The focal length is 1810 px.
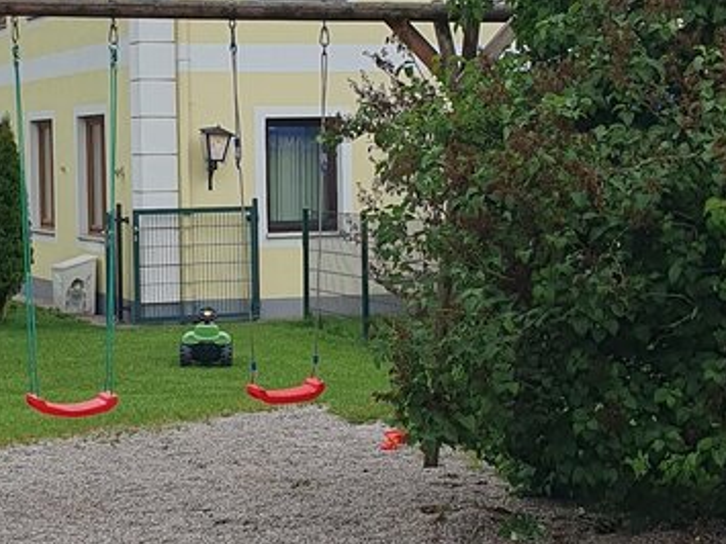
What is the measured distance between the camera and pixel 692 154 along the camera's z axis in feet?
23.6

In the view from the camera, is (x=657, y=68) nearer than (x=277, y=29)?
Yes

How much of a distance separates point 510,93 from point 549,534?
7.40 feet

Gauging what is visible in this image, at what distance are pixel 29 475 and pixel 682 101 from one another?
16.9 feet

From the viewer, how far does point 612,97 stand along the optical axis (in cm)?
774

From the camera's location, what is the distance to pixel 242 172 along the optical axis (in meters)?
20.1

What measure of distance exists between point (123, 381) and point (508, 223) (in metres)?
8.14

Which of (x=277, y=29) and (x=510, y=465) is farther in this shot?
(x=277, y=29)

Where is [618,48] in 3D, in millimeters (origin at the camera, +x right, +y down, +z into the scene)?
(1059, -930, 7514)

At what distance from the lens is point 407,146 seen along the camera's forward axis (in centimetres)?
820

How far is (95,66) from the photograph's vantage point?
2087cm

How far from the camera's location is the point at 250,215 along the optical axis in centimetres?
1989

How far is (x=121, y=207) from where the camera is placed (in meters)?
20.1

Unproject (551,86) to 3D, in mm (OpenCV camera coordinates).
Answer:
(792, -781, 7630)

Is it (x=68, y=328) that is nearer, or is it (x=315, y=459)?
(x=315, y=459)

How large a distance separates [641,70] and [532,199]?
0.79 m

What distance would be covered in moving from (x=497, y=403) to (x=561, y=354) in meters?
0.34

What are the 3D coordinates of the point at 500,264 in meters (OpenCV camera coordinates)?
(0.57, -0.03, 7.55)

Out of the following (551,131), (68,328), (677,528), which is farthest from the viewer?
(68,328)

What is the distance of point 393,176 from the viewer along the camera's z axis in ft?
26.6

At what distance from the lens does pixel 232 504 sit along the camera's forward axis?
32.3 ft

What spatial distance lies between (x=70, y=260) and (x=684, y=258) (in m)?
15.5

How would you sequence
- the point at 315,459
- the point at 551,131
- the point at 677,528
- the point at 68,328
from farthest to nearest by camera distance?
the point at 68,328
the point at 315,459
the point at 677,528
the point at 551,131
